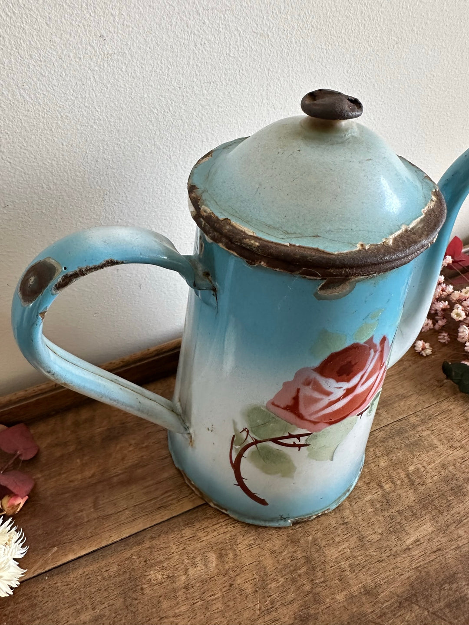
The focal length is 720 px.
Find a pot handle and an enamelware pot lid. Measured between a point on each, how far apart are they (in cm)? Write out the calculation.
Pot handle: at (65, 273), depth ≈ 34.2 cm
Enamelware pot lid: at (315, 196), depth ≈ 33.7 cm
Gap in the image plane ≈ 12.3 cm
Depth gap = 34.2 - 33.7 = 0.5 cm
Total distance = √(gap in the image plane² + depth gap²) = √(12.3² + 0.5²) = 12.3 cm
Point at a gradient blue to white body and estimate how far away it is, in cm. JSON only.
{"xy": [259, 367], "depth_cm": 38.0}
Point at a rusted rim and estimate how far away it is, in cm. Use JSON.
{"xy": [319, 257], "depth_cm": 32.8}
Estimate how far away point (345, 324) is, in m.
0.361
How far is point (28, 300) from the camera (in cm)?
34.6
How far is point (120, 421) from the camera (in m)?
0.524
